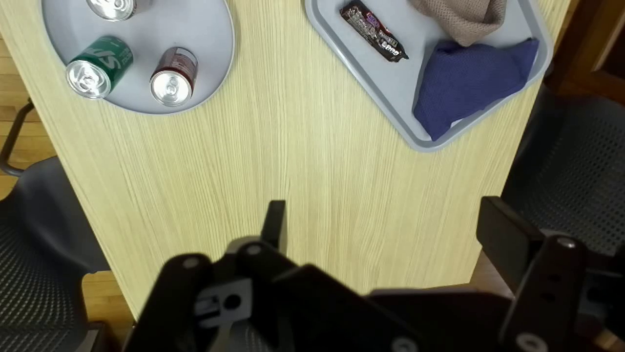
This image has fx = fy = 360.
What's the range from the camera to the grey tray near (395, 93)?
0.653 m
distance from pixel (435, 19) to the folded blue cloth near (471, 80)?
0.125 m
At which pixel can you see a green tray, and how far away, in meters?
no green tray visible
Does the dark wrapped bar fall at a range of less than 1.2 m from the camera?
yes
Could you estimate how far pixel (245, 24) is from the camera?
0.560 m
Range to the brown cloth?
0.557 m
